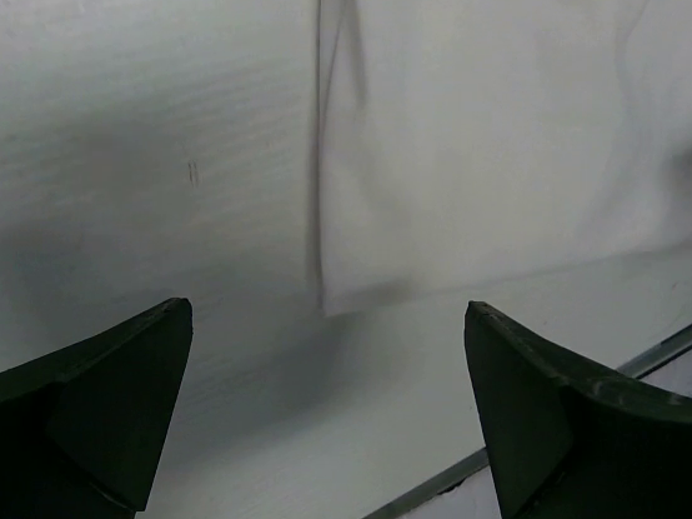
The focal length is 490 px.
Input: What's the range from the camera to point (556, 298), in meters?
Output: 0.26m.
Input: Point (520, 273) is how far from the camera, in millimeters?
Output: 240mm.
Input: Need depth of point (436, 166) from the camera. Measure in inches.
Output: 8in.
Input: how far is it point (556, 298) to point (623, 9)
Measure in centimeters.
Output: 14cm.
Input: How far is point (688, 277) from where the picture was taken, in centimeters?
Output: 31cm.
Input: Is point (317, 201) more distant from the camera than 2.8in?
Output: Yes.
